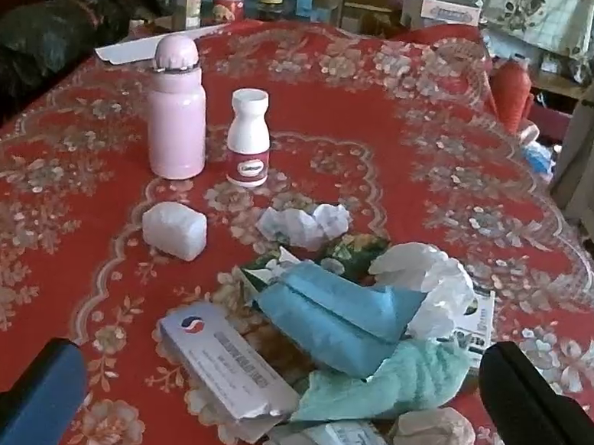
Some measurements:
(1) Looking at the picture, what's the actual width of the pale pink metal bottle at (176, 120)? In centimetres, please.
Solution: It's about 6.3 centimetres across.
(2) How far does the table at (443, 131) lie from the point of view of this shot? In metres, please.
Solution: It's roughly 0.740 metres from the lens.
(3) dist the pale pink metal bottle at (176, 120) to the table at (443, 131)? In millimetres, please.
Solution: Best guess: 450 millimetres.
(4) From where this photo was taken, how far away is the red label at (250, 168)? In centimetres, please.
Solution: Looks like 53.1 centimetres.
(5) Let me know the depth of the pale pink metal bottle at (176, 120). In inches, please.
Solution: It's 19.8 inches away.
